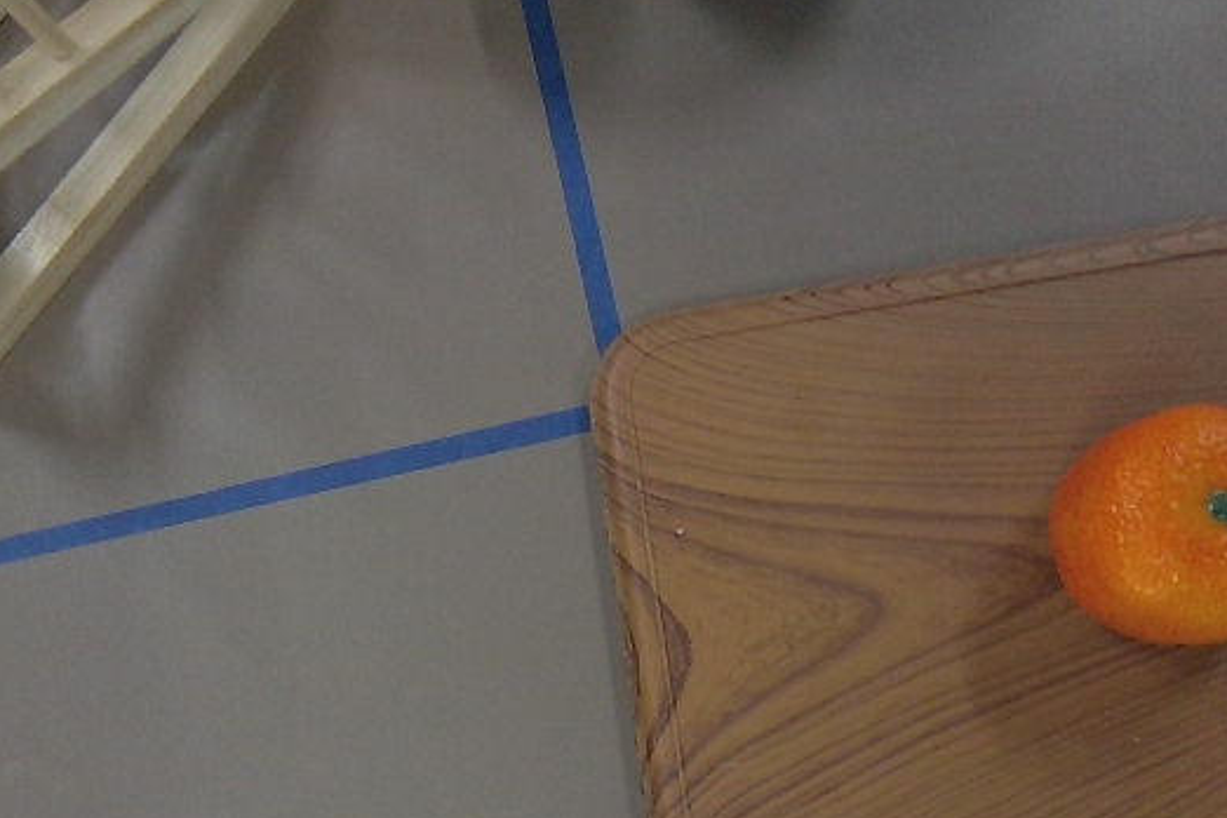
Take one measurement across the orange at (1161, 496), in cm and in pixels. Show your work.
Real size ≈ 6.7 cm
Opposite edges: (1161, 412), (1161, 642)
Size in pixels = 642 − 412 = 230 px
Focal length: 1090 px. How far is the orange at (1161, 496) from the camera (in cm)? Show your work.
Distance = focal length × real size ÷ size in pixels = 1090 × 6.7 ÷ 230 = 31.8 cm
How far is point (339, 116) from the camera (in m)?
0.427
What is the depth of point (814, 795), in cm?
36.0
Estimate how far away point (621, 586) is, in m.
0.379
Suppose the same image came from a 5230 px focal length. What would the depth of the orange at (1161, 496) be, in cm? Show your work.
Distance = focal length × real size ÷ size in pixels = 5230 × 6.7 ÷ 230 = 152.4 cm
